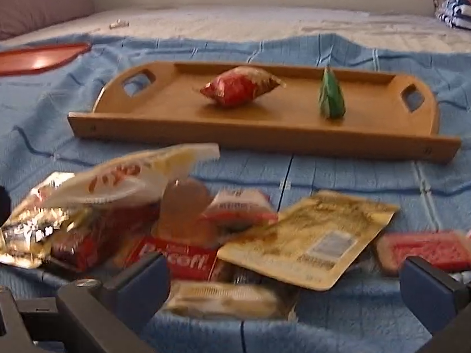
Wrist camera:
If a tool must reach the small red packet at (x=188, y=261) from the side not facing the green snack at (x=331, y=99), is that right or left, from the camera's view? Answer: Left
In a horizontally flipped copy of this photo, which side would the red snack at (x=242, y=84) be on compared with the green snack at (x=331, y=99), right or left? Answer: Right
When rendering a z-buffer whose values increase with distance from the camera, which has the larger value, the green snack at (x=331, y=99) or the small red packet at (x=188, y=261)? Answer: The green snack
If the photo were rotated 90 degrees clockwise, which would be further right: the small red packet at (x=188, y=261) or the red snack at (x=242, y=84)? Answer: The red snack
